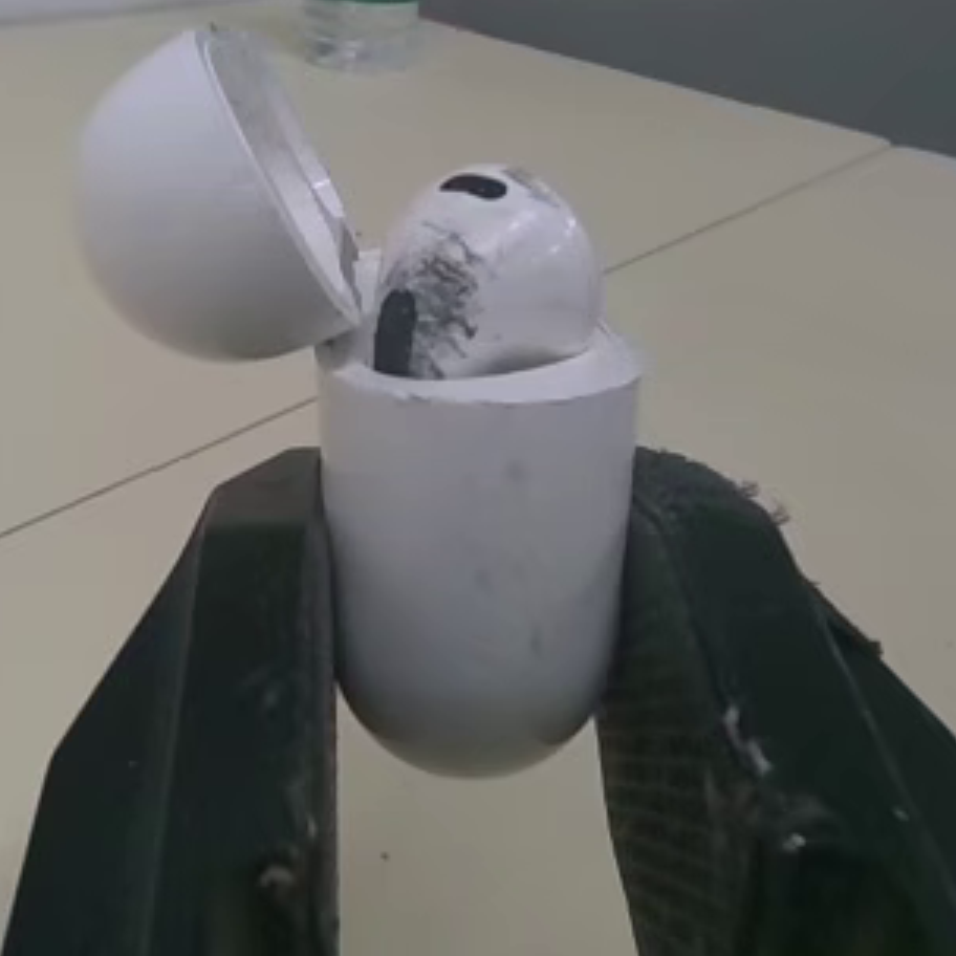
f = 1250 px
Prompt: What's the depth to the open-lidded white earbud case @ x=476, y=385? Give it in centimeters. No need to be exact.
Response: 7cm

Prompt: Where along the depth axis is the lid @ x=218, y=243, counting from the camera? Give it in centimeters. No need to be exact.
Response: 7cm

